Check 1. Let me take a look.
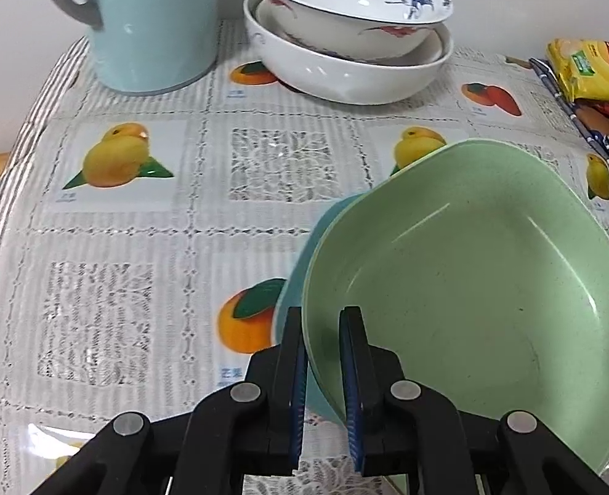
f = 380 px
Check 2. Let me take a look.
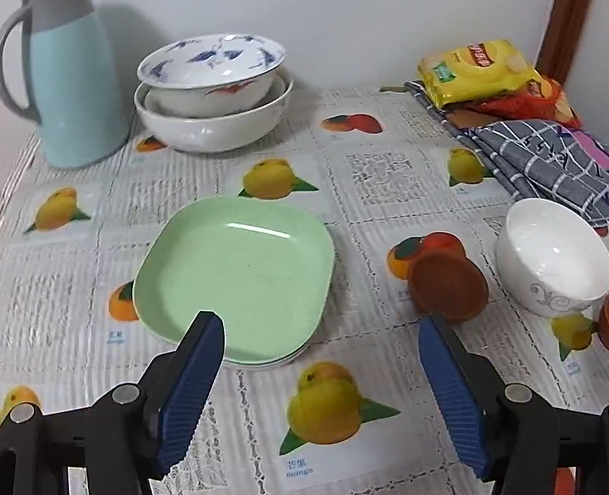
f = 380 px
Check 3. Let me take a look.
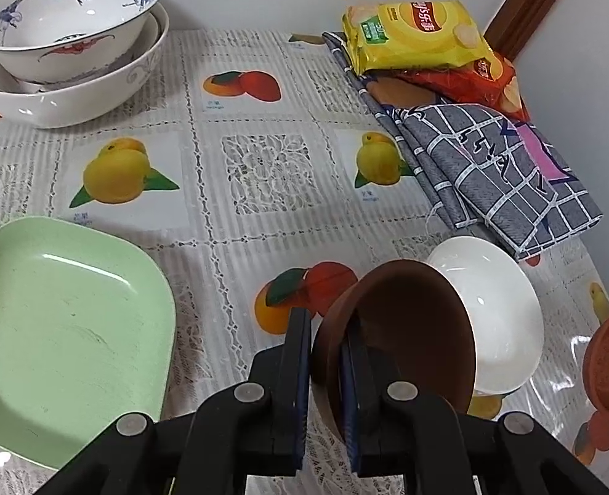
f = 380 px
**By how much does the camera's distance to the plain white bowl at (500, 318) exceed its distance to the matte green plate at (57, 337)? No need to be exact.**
From the viewpoint, the plain white bowl at (500, 318) is farther than the matte green plate at (57, 337) by approximately 3 inches.

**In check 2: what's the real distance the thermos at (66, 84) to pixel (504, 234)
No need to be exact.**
The straight-line distance between the thermos at (66, 84) and pixel (504, 234) is 19 inches.

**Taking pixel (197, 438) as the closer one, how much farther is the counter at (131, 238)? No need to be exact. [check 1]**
The additional distance from the camera to the counter at (131, 238), beyond pixel (197, 438), is 7 inches.

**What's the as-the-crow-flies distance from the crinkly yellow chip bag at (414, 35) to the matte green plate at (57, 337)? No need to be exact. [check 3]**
Taking depth into account, the crinkly yellow chip bag at (414, 35) and the matte green plate at (57, 337) are 18 inches apart.

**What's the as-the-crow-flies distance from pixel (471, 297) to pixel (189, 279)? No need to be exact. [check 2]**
In the real scene, pixel (471, 297) and pixel (189, 279) are separated by 9 inches, point to point.

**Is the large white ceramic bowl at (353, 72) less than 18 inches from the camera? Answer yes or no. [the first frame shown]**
yes

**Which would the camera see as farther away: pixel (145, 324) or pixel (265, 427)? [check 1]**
Looking at pixel (145, 324) and pixel (265, 427), the one further back is pixel (145, 324).

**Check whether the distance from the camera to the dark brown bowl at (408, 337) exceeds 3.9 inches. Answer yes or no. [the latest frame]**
yes

